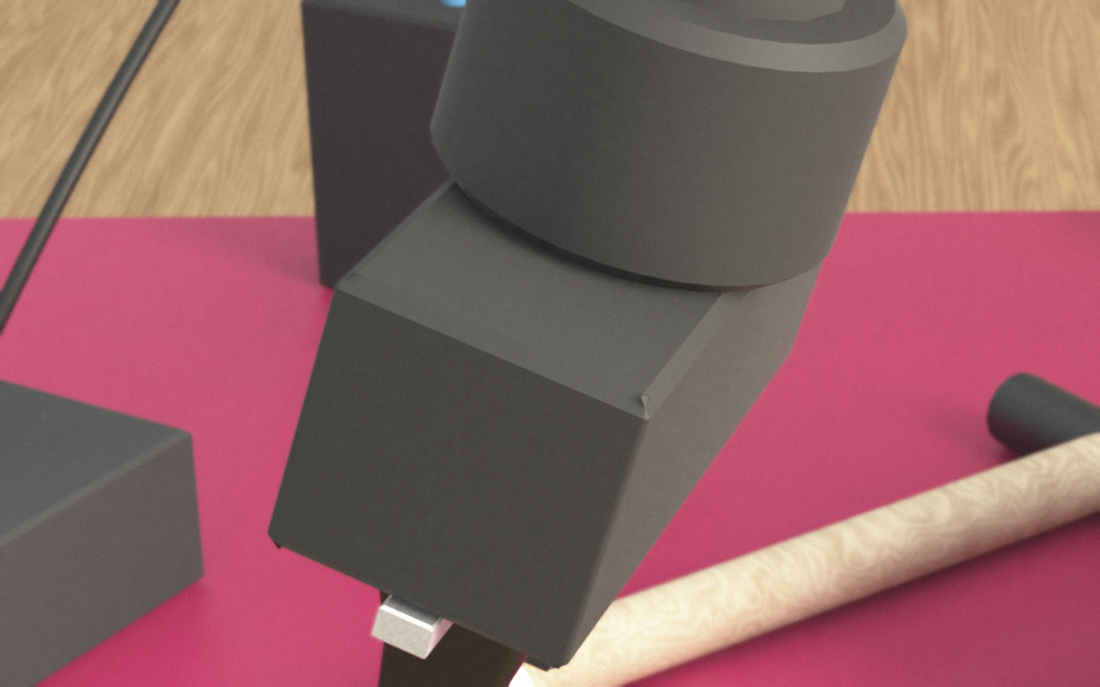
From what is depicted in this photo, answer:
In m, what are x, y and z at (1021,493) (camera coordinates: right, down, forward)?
(0.154, 0.049, 1.114)

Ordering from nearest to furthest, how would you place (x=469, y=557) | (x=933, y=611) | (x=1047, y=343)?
(x=469, y=557) < (x=933, y=611) < (x=1047, y=343)

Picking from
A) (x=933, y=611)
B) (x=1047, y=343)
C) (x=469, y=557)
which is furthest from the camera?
(x=1047, y=343)

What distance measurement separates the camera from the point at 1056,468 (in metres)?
1.125

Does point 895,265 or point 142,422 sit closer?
point 142,422

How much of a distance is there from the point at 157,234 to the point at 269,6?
2.548 meters

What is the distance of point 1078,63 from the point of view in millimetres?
3648

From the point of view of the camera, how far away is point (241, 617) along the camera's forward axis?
3.613 ft

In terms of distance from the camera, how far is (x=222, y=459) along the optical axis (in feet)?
3.965

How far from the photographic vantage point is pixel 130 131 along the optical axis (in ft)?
11.686

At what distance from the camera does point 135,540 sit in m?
1.089

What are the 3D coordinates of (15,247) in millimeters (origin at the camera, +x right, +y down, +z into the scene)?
(-218, -39, 1398)

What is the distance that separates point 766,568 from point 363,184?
12.32 inches

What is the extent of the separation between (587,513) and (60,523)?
585 millimetres

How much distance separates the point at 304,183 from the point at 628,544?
291.1 centimetres

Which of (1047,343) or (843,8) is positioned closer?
(843,8)

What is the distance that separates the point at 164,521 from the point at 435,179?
0.789ft

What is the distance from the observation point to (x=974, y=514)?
1.104 m

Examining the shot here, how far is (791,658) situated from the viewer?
1064 millimetres

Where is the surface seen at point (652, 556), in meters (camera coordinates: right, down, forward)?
(0.034, 0.070, 1.130)

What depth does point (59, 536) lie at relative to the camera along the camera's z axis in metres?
1.057

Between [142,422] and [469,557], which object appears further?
[142,422]

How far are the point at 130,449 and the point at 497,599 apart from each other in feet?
1.963
